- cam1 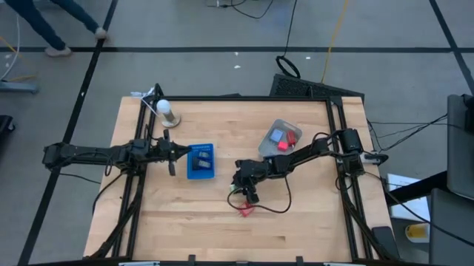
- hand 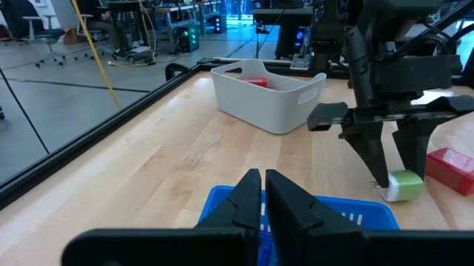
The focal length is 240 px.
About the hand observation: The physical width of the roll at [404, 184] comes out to 1.4 inches.
